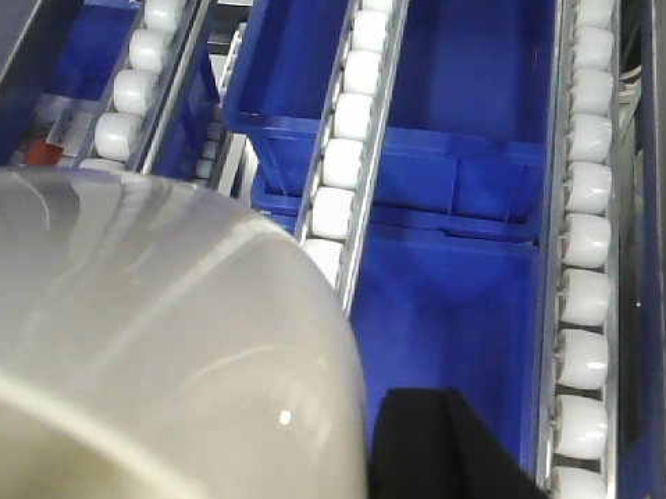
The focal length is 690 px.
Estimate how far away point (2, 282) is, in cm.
7.8
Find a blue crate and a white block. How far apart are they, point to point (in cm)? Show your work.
Blue crate: at (463, 157), depth ≈ 67.9 cm
White block: at (342, 157), depth ≈ 42.4 cm
Difference in the image plane ≈ 11.7 cm
Depth difference = 67.9 − 42.4 = 25.5 cm
Straight-line distance = √(difference in the image plane² + depth difference²) = √(11.7² + 25.5²) = 28.1 cm
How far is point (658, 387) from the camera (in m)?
0.368
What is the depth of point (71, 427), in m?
0.065
